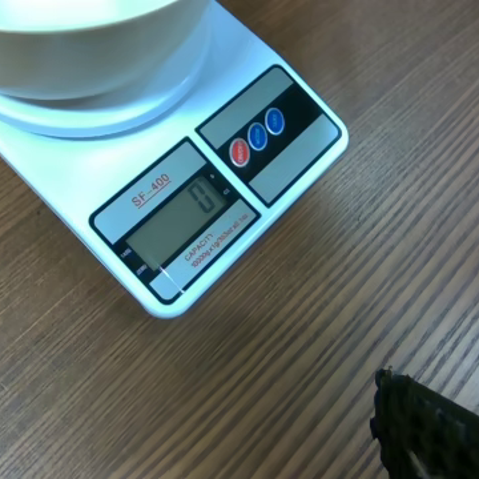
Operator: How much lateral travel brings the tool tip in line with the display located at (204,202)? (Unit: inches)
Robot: 0.5 inches to the right.
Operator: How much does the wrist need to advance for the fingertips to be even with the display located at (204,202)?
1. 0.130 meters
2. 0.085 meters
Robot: 1
